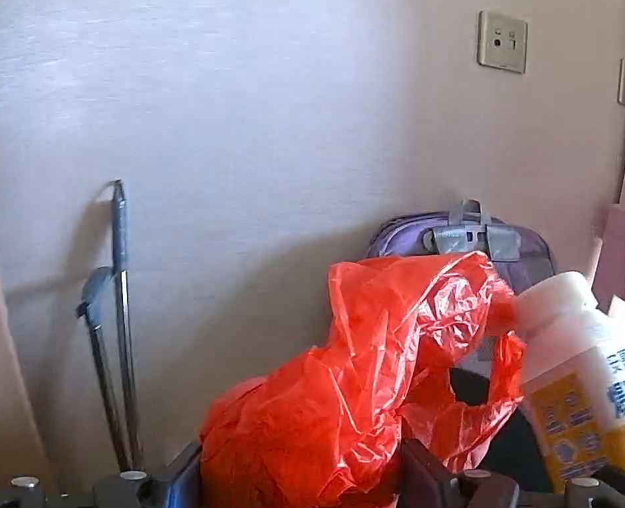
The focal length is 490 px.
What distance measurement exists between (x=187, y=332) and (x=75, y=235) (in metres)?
0.21

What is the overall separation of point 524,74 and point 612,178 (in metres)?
0.27

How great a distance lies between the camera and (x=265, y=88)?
617 millimetres

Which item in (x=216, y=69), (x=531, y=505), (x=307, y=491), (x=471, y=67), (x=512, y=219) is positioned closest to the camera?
(x=531, y=505)

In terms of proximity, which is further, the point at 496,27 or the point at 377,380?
the point at 496,27

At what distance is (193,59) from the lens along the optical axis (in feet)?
1.92

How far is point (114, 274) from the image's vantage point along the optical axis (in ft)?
2.01

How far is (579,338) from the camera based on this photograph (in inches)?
6.80

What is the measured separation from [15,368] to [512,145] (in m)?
0.77

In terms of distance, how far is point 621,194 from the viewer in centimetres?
77.3

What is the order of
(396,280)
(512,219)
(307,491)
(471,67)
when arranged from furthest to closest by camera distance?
(512,219) > (471,67) > (396,280) > (307,491)

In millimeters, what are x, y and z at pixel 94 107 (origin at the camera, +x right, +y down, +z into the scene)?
(-274, -196, 573)

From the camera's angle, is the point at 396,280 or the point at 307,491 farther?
the point at 396,280

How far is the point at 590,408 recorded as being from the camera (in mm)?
163

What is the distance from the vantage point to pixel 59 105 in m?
0.56

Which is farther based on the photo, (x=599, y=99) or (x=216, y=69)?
(x=599, y=99)

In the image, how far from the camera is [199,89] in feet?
1.96

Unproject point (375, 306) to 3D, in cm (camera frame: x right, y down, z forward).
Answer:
(1.7, 1.4, 13.4)

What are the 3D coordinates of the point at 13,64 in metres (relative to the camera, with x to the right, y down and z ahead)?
(-0.379, -0.261, 0.523)

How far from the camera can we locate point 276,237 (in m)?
0.68

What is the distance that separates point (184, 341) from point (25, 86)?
0.43 metres

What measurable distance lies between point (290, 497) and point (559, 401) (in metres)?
0.12

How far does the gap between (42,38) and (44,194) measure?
21.0cm
